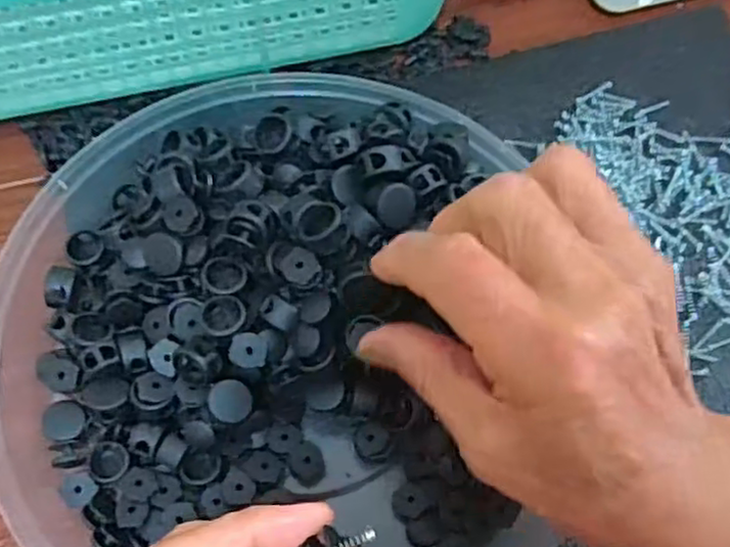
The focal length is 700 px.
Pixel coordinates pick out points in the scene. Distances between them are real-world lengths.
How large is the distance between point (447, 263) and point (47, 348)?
0.174 meters

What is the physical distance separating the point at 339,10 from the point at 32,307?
184mm

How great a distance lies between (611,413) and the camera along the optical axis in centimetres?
17.8

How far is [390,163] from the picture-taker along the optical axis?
27.1cm

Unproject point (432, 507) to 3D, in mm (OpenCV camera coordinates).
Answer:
(26, 91, 258)

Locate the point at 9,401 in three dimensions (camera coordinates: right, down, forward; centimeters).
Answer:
(-13.3, 4.9, 25.9)

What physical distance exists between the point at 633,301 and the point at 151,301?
180 millimetres

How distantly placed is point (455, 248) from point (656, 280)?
57 millimetres

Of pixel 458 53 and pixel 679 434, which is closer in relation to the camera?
pixel 679 434

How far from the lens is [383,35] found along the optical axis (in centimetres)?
35.3

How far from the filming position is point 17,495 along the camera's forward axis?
242 mm

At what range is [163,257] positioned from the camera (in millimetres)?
280

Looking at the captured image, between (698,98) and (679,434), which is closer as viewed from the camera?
(679,434)

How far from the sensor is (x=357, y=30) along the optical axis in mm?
346

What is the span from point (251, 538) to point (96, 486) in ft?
0.371

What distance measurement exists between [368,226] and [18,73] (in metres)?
0.175

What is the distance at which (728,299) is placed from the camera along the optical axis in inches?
12.21

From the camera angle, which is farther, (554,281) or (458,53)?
(458,53)

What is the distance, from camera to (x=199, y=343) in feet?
0.847

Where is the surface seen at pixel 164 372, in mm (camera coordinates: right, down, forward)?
(-77, 40, 266)

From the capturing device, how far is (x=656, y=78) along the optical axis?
14.34 inches
